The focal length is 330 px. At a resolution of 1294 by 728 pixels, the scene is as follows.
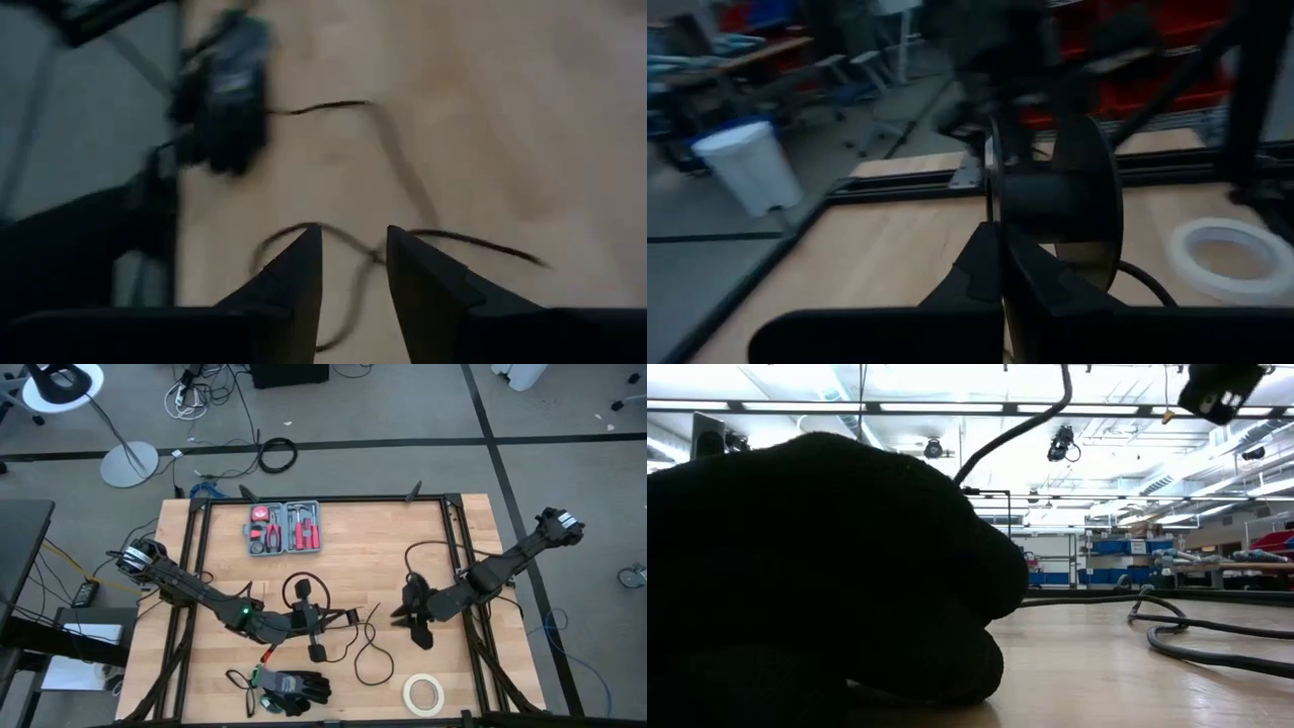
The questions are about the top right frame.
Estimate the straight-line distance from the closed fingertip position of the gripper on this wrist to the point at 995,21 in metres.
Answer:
0.157

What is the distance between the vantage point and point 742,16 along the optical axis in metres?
4.043

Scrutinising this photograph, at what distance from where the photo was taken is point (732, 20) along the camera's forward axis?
405.8 centimetres

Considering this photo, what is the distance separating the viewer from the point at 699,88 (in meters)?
2.967

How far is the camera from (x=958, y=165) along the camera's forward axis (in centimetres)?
71.0

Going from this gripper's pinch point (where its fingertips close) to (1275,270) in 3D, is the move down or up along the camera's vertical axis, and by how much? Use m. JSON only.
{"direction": "down", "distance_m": 0.070}

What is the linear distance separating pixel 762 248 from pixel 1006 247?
2406 millimetres

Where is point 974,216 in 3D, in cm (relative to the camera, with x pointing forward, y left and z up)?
(55.7, -0.3, -5.5)

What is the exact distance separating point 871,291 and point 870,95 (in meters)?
2.718

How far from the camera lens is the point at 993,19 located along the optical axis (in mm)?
208

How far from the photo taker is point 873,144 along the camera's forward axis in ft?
10.206

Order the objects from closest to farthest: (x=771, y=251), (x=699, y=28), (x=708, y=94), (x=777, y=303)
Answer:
(x=777, y=303) → (x=771, y=251) → (x=708, y=94) → (x=699, y=28)

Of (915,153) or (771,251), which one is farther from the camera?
(915,153)

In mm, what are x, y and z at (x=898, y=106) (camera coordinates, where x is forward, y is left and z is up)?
(3783, 859, 903)

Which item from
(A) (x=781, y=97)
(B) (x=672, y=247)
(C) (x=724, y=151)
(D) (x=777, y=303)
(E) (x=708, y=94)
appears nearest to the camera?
(D) (x=777, y=303)

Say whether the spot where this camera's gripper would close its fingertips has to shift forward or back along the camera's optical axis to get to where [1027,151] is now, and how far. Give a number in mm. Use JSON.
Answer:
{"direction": "forward", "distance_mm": 162}

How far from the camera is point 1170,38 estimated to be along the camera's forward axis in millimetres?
1559

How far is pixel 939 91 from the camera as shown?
13.098 ft

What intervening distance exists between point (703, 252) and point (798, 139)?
6.409ft

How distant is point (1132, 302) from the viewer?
35.9 centimetres

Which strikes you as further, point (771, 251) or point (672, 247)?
point (672, 247)

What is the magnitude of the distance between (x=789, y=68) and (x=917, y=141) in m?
1.710

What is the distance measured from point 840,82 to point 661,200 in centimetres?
205.8

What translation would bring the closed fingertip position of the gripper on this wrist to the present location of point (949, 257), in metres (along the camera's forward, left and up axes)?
(0.380, 0.044, -0.090)

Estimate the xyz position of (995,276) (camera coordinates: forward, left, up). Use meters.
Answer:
(0.070, -0.005, -0.020)

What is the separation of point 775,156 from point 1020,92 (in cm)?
252.1

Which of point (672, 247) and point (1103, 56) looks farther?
point (672, 247)
